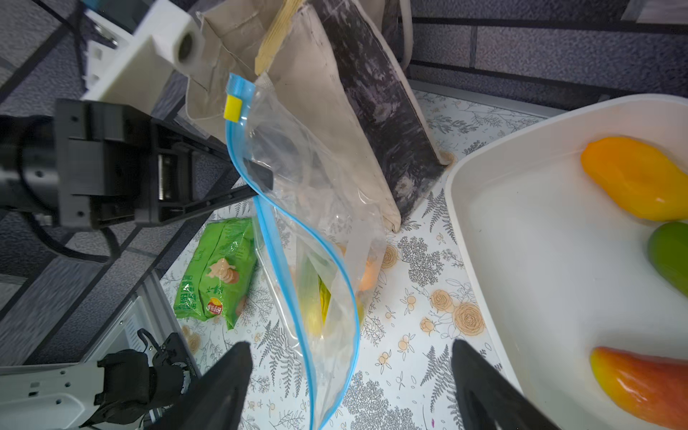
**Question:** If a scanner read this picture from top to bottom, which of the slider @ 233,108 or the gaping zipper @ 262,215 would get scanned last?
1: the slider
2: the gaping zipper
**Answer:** 2

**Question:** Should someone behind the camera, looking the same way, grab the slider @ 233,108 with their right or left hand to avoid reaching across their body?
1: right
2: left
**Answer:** 2

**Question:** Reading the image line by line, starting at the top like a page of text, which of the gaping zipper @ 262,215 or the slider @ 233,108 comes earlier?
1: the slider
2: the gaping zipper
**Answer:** 1

